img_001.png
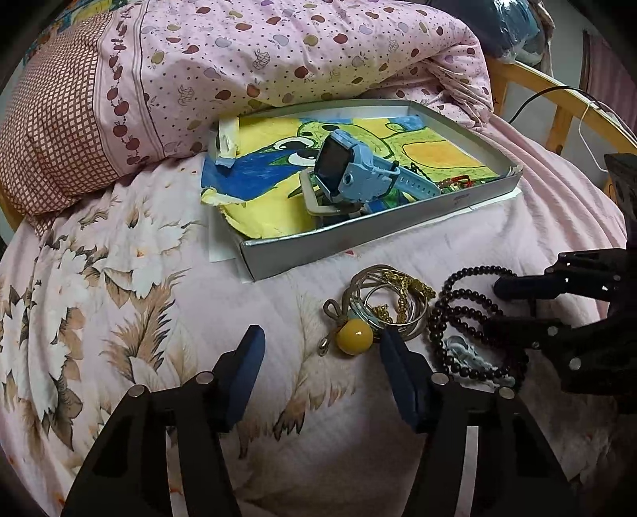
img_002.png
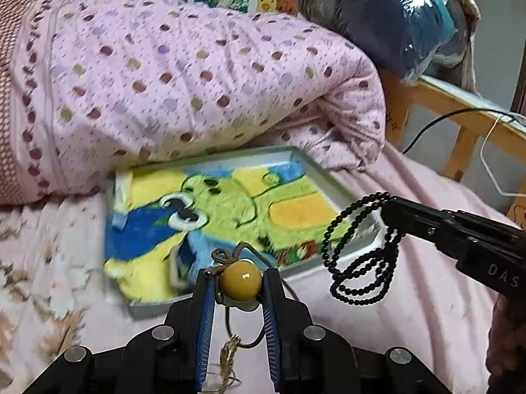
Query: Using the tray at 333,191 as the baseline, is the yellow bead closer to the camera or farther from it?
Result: closer
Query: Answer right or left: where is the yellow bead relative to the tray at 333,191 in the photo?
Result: left
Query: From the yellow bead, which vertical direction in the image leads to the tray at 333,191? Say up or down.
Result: up
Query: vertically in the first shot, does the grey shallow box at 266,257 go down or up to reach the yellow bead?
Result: down
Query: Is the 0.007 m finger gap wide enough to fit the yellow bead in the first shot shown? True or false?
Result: false
